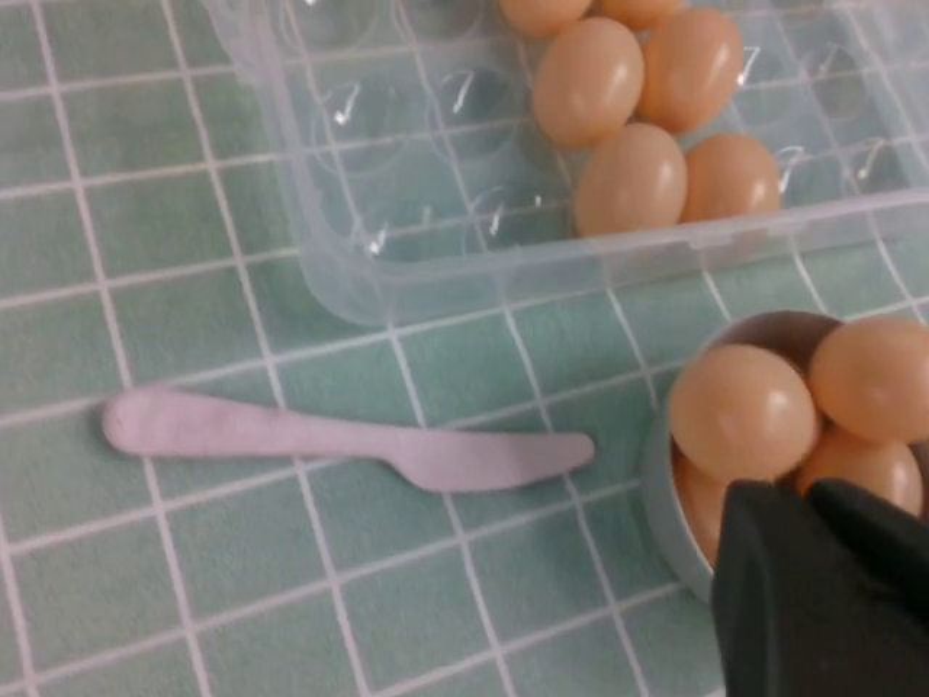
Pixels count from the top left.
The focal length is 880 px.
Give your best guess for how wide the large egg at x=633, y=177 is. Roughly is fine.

4 centimeters, roughly.

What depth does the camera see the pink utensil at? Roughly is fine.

Its depth is about 28 centimeters.

